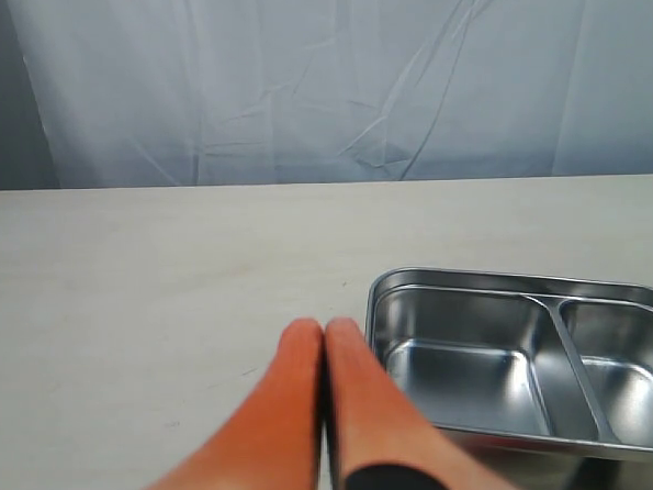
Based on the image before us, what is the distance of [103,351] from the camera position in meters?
0.421

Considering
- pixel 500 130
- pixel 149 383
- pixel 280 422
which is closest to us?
pixel 280 422

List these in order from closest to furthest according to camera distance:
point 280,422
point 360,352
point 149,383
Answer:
point 280,422 → point 360,352 → point 149,383

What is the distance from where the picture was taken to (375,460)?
2.70 inches

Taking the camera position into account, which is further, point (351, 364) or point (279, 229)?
point (279, 229)

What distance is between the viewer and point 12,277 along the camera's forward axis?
0.508m

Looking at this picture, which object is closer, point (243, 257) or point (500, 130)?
point (243, 257)

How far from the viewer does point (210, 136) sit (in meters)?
0.726

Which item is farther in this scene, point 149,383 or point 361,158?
point 361,158

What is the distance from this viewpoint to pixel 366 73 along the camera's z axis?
0.693 m

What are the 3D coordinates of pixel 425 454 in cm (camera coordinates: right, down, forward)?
(1.2, 2.6, 7.0)

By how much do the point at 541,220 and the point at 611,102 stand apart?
24.4cm

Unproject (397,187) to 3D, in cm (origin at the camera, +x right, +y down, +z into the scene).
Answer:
(9.2, -7.4, 69.3)

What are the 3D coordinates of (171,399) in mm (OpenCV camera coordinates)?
(-107, 106, 380)

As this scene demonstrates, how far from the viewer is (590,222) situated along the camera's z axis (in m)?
0.614

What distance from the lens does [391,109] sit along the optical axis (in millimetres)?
720

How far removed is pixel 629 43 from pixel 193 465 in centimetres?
79.3

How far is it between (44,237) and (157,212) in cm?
11.8

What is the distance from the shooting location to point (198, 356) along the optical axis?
0.415 metres

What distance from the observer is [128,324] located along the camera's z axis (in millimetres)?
449

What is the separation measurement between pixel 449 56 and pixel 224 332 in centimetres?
46.5

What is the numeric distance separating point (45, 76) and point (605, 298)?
0.671 metres

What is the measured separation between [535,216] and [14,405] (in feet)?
1.757
